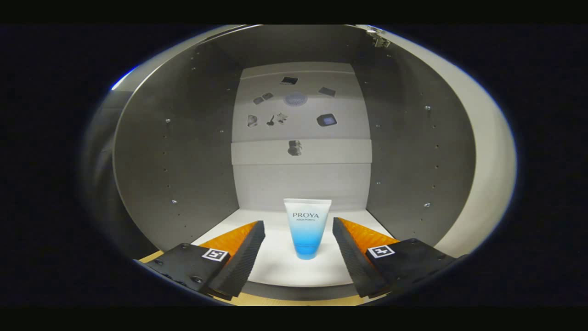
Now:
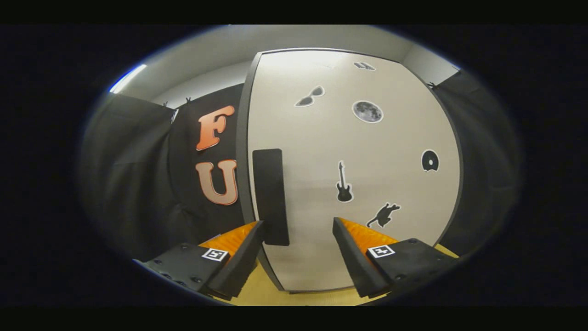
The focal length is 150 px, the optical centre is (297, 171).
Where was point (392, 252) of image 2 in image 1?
on the gripper
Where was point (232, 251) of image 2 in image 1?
on the gripper
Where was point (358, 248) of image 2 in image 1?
on the gripper
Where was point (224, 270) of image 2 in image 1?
on the gripper
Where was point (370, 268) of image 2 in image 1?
on the gripper
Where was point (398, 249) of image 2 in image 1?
on the gripper
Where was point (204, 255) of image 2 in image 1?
on the gripper
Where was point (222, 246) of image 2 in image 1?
on the gripper
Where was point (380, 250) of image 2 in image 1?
on the gripper
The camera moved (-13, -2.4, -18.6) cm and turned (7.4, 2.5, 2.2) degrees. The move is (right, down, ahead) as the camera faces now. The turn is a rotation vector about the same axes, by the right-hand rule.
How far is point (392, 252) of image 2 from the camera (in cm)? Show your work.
Same point in image 1: it moves with the camera, so can't triangulate
Estimated depth ≈ 6.7 cm
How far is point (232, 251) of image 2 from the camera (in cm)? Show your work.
Same point in image 1: it moves with the camera, so can't triangulate
Estimated depth ≈ 8.5 cm
